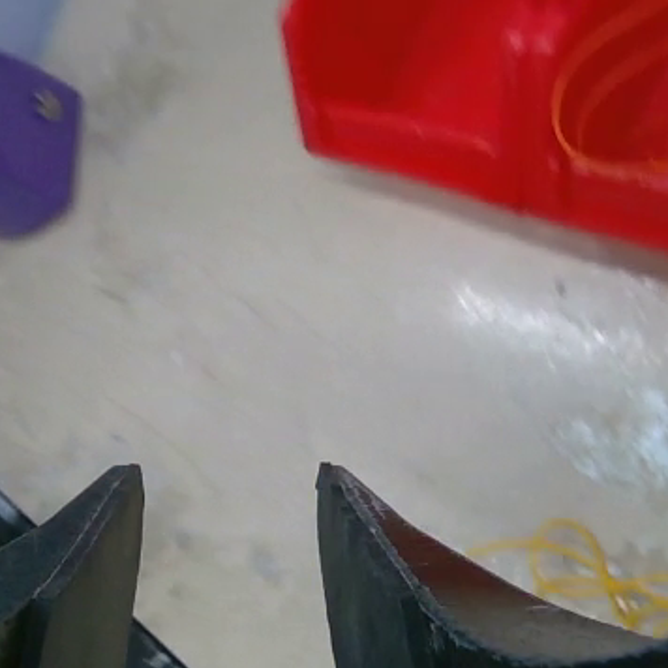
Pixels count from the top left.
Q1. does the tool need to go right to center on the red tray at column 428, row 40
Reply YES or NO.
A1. YES

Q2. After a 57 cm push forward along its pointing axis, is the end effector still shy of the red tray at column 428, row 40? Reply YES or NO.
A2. NO

